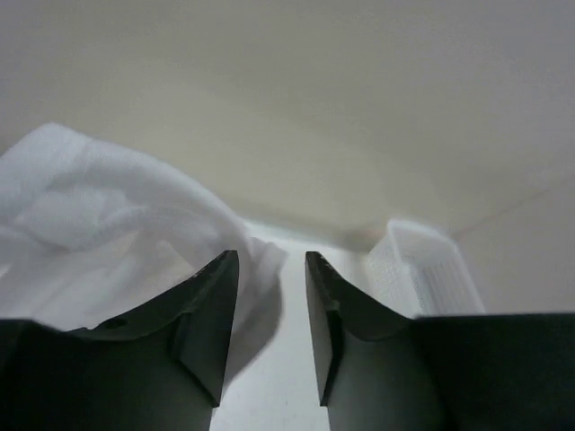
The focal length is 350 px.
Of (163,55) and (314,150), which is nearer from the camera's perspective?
(163,55)

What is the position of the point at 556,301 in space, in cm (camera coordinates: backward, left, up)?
(-63.5, -50.5, -14.8)

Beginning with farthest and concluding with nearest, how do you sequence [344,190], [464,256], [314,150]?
[464,256] → [344,190] → [314,150]

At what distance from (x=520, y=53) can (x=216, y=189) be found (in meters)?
0.411

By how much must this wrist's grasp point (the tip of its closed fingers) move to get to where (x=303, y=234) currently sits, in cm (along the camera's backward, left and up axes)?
(-51.3, -4.7, -1.0)

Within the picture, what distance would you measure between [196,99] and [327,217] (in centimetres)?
34.9

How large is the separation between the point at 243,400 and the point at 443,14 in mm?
487

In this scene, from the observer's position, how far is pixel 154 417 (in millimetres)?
65

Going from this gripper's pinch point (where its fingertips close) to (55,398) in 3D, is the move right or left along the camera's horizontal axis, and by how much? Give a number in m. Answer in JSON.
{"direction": "left", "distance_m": 0.020}

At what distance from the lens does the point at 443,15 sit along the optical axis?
0.330 metres

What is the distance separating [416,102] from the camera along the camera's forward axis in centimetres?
42.4

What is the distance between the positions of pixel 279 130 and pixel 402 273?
0.368 metres

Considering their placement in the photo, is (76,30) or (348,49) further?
(348,49)

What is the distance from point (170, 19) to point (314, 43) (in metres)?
0.135

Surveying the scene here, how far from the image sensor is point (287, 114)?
41.5cm

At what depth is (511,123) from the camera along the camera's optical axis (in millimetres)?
478

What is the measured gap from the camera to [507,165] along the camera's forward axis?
0.569 meters

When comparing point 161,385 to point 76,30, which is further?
point 76,30

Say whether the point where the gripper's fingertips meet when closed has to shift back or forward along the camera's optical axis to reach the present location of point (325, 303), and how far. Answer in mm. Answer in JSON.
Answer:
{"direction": "back", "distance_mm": 61}

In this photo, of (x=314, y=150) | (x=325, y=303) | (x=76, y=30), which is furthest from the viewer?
(x=314, y=150)

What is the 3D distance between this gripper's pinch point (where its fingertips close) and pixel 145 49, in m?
0.276

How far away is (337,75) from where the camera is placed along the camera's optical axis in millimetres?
375

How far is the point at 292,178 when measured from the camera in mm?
530

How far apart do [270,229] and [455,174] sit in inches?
12.75

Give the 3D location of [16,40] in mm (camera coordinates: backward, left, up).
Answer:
(-303, 231, 157)

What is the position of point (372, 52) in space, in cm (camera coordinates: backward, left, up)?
(-35.5, -9.3, 17.2)

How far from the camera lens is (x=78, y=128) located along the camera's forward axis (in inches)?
15.57
